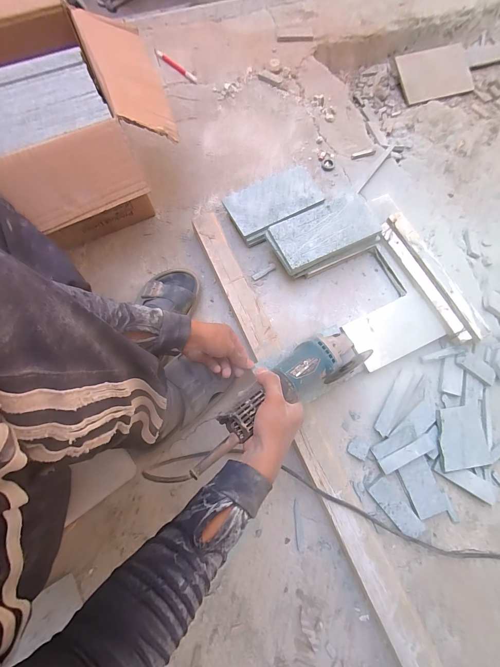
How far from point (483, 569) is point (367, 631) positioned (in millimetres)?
211

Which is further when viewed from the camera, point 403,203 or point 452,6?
point 452,6

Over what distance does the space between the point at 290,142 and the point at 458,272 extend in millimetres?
490

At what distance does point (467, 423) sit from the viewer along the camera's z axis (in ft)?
1.690

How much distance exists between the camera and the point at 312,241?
0.567m

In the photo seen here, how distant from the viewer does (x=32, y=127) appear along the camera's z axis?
44.0cm

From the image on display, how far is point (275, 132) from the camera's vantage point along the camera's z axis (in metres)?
0.727

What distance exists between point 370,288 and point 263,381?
0.359 m

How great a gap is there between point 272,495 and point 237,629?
0.630 feet

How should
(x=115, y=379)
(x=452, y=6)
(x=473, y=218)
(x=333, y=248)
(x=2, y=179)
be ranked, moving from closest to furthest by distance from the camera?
1. (x=115, y=379)
2. (x=2, y=179)
3. (x=333, y=248)
4. (x=473, y=218)
5. (x=452, y=6)

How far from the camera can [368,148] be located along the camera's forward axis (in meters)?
0.724

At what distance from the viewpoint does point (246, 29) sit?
0.843 metres

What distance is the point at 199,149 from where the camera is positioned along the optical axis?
2.334 feet

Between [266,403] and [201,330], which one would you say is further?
[201,330]

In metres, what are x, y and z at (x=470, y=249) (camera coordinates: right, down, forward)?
(0.508, -0.194, 0.680)

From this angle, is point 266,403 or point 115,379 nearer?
point 115,379

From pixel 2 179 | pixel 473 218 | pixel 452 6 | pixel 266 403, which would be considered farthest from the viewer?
pixel 452 6

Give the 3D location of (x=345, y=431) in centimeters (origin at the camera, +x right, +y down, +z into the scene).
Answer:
(17.3, 17.6, 53.1)

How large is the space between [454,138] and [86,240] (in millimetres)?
1004

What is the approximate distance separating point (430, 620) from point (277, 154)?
36.97 inches

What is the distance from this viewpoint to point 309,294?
60.6 centimetres

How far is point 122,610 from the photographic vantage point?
247 millimetres

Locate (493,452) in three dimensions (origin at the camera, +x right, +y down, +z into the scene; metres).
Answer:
(0.429, 0.210, 0.521)
